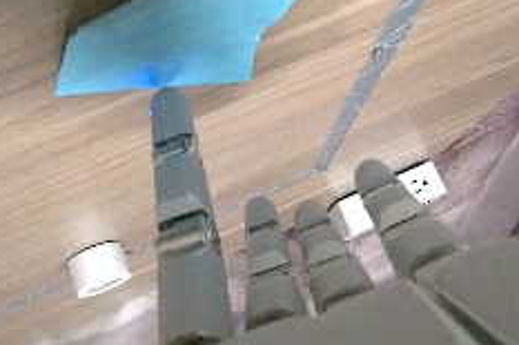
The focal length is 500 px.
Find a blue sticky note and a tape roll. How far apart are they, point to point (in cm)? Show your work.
Blue sticky note: at (194, 7), depth ≈ 15.2 cm
Tape roll: at (99, 268), depth ≈ 35.3 cm
Difference across the image ≈ 12.6 cm
Depth difference = 35.3 - 15.2 = 20.1 cm
Straight-line distance = √(difference across the image² + depth difference²) = √(12.6² + 20.1²) = 23.7 cm
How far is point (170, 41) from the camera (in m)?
0.16
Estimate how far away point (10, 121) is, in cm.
17.1
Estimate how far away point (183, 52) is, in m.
0.17
